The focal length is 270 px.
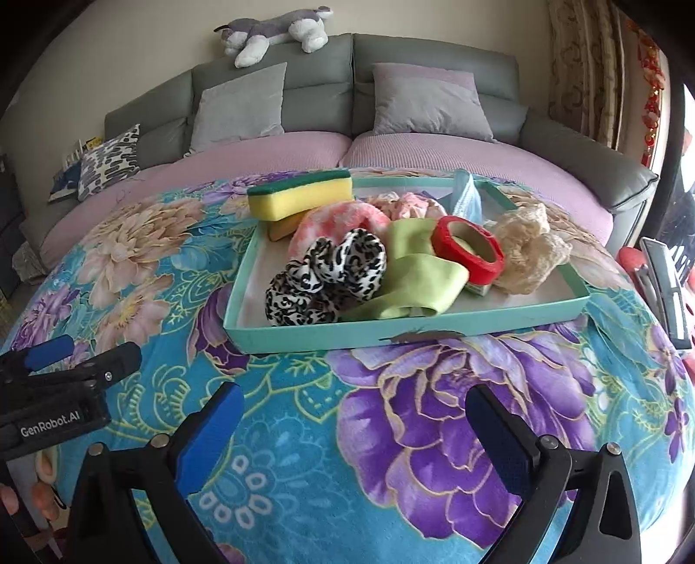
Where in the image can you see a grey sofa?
[347, 70]

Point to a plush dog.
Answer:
[269, 31]

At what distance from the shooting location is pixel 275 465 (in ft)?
0.40

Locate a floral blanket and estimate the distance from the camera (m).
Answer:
(434, 411), 0.143 m

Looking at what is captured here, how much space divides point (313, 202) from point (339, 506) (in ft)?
0.77

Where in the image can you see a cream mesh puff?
(526, 251)

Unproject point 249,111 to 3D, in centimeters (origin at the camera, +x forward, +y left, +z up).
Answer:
(72.9, 37.5, 71.1)

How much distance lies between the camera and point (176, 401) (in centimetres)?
15.1

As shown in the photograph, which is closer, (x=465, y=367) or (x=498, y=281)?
(x=465, y=367)

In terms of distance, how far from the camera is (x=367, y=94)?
801mm

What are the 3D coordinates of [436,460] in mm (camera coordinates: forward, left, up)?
(122, -45, -83)

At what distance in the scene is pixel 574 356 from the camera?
0.16 metres

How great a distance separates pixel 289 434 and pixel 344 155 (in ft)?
2.47

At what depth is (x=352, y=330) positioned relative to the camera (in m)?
0.16

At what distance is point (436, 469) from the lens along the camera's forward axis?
0.12 meters

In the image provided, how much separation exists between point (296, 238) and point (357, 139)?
2.542ft

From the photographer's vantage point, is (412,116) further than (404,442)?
Yes

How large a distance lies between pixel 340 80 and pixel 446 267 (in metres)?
1.13

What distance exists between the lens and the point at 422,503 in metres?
0.10

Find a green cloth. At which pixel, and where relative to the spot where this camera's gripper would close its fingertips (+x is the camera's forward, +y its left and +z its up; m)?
[413,277], offset (0.021, -0.034, 0.053)

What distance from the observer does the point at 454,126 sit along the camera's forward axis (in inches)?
26.21

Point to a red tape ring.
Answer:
(469, 247)
